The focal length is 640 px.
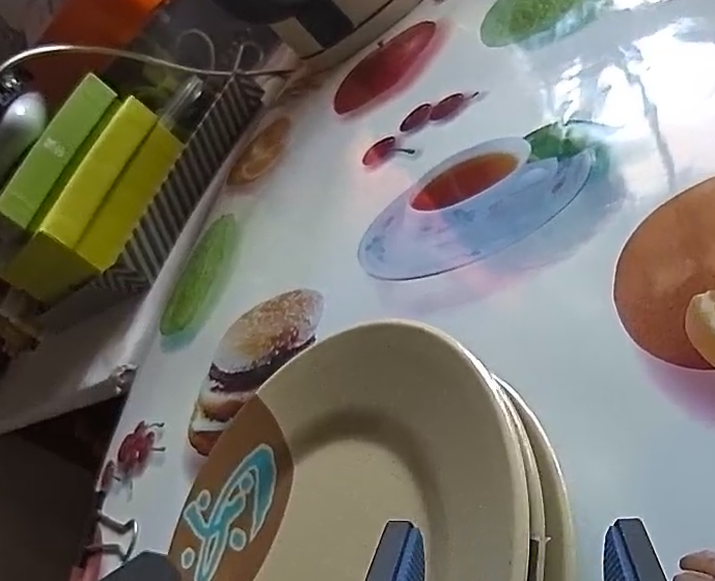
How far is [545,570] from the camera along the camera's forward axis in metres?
0.102

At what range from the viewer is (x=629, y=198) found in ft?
0.607

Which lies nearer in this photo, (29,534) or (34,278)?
(34,278)

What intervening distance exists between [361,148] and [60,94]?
1.379 feet

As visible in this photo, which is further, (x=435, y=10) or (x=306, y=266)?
(x=435, y=10)

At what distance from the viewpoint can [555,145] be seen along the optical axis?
227mm

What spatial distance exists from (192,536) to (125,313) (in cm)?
35.9

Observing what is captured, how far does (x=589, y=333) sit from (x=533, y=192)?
70mm

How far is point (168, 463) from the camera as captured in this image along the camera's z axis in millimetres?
313

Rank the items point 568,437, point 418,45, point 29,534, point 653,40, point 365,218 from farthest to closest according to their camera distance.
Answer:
point 29,534 → point 418,45 → point 365,218 → point 653,40 → point 568,437

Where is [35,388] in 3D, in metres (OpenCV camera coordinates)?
(-0.388, 0.100, 0.687)

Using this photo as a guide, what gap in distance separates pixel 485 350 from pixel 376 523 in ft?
0.232

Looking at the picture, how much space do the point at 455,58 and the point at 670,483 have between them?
27.1 cm

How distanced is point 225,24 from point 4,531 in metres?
0.851

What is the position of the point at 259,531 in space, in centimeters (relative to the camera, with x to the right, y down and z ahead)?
(-3.1, 6.8, 17.6)

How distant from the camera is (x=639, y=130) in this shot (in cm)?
20.0

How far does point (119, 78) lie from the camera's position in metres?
0.597

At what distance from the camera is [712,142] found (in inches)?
6.81

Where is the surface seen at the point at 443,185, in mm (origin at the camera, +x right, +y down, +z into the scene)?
(35, -44, 264)

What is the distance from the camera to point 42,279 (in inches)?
24.58

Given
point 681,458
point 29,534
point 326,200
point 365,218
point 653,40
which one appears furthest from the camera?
point 29,534

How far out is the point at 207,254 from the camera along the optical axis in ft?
1.400

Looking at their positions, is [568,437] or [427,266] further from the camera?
[427,266]
